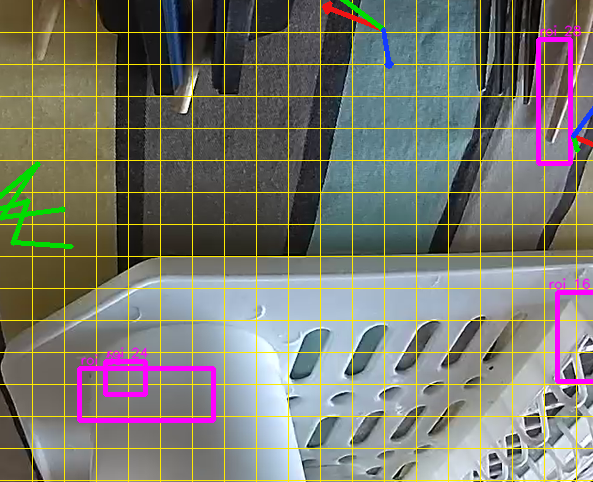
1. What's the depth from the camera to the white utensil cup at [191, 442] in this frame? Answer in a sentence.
From the viewpoint of this photo, the white utensil cup at [191, 442] is 132 mm away.
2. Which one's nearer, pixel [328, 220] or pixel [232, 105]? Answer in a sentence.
Of pixel [328, 220] and pixel [232, 105], the camera is closer to pixel [232, 105].
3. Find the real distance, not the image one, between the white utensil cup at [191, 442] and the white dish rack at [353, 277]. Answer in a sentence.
The segment joining the white utensil cup at [191, 442] and the white dish rack at [353, 277] has a length of 67 mm.
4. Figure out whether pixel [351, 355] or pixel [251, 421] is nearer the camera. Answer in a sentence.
Checking pixel [251, 421] against pixel [351, 355], the one with less depth is pixel [251, 421].
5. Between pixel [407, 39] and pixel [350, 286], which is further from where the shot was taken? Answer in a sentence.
Given pixel [350, 286] and pixel [407, 39], the farther one from the lens is pixel [350, 286].
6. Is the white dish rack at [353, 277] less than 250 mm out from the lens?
Yes
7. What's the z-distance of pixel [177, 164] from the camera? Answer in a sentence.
Along the camera's viewing axis, pixel [177, 164] is 141 mm out.
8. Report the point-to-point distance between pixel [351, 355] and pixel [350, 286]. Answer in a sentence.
Pixel [351, 355] and pixel [350, 286] sit about 45 mm from each other.
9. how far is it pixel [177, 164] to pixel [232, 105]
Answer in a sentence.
As the crow flies, pixel [177, 164] to pixel [232, 105] is 23 mm.
